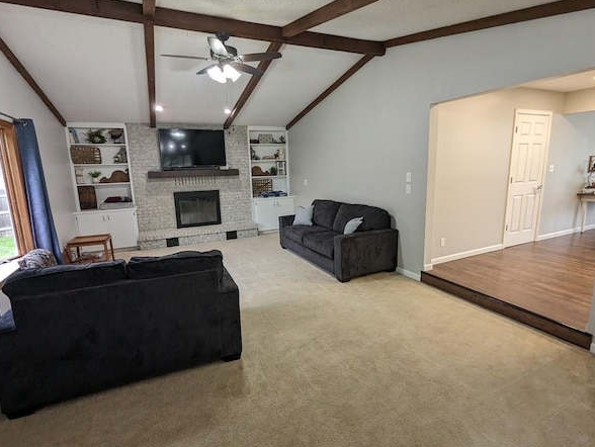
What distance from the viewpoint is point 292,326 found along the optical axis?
9.77 feet

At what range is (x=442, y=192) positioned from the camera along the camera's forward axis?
413cm

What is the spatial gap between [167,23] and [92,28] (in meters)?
0.88

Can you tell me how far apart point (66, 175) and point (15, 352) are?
4.32 meters

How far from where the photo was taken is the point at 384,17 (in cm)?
320

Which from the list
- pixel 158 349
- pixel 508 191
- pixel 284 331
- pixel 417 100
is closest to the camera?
pixel 158 349

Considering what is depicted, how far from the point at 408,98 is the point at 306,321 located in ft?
9.72

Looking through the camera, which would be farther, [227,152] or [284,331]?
[227,152]

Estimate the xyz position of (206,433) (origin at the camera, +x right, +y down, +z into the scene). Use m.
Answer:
(-0.52, 1.21, 1.79)

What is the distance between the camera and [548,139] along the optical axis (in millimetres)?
4964

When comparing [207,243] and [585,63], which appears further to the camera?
[207,243]

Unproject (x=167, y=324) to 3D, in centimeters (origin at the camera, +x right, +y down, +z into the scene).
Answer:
(-93, 72, 222)

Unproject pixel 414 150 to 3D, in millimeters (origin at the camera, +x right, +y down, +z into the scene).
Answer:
(1457, -916, 3918)

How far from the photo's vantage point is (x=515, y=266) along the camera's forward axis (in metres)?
4.07

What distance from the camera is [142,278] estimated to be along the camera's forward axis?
2135mm

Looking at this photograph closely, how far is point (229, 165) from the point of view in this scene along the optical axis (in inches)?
268

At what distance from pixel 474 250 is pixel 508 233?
79 centimetres

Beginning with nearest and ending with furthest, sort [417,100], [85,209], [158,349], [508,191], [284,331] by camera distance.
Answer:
[158,349]
[284,331]
[417,100]
[508,191]
[85,209]

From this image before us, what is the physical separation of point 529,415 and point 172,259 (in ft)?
8.07

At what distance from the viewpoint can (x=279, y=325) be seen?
3000mm

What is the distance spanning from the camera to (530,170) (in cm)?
491

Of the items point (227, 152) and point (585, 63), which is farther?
point (227, 152)

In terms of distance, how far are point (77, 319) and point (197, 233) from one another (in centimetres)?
433
